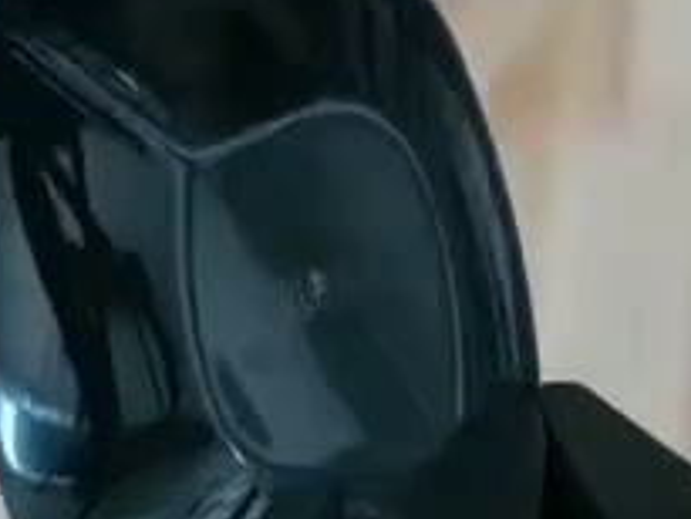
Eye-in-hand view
How far is the point at (679, 52) from where the picture was taken? In cm, please. Leave out the unit. -> 30.1
How far is the point at (571, 146) from me, looking through this camera? In cm, please. Leave out the unit. -> 30.4
How far back from the lens is the point at (638, 234)? In cm, please. Leave out the unit. -> 26.8
Which lies at the greater depth: the point at (625, 190) or the point at (527, 436)? -> point at (625, 190)
I want to know how far the point at (594, 510) is from the camera. In cm, please. Leave out the unit. -> 7.9
